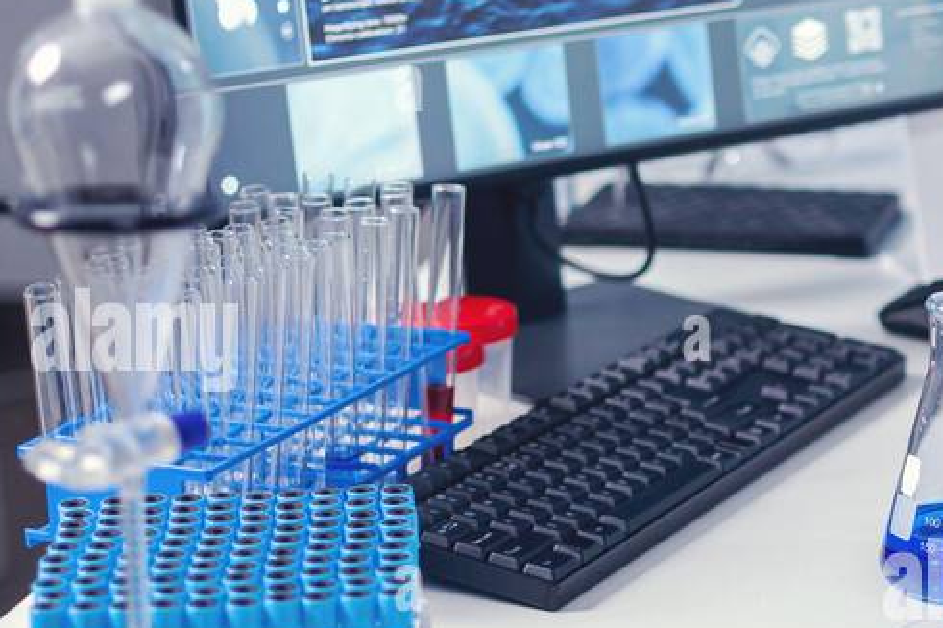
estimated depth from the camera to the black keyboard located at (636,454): 2.08 m.
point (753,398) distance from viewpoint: 2.20 m.
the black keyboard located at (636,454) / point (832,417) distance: 0.17 m.
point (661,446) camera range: 2.10 m.
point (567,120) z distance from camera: 2.25 m.
